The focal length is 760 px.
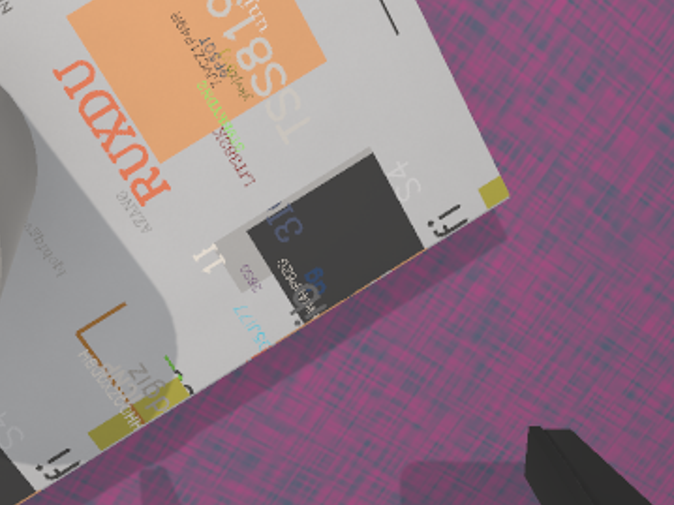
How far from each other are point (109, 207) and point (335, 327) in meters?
0.087

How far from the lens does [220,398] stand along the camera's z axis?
22.6 centimetres

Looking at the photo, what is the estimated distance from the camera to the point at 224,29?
0.528 ft

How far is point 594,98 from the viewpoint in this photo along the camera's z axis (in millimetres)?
231

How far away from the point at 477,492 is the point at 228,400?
0.302 feet

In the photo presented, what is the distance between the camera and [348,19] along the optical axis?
0.553 ft

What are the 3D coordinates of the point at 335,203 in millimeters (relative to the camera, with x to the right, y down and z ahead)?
(-1, -12, 182)

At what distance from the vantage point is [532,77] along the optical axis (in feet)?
0.731

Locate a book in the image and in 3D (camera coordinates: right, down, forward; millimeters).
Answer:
(141,85), at (-42, -36, 160)

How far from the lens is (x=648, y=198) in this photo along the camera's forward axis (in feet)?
0.810

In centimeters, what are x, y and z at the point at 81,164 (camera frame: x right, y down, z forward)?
(-5.6, -1.9, 16.1)

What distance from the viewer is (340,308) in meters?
0.228

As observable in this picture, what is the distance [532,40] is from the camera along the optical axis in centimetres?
21.9
